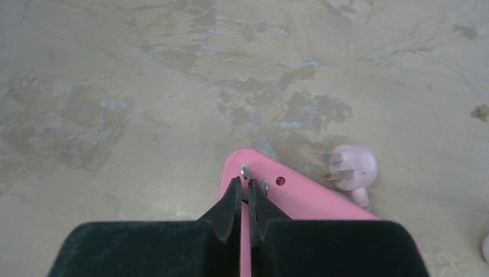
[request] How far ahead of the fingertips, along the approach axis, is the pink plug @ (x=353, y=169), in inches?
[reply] I'd say 1.3 inches.
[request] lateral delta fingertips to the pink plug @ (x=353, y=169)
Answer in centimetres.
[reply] Just about 8.2 centimetres to the right.
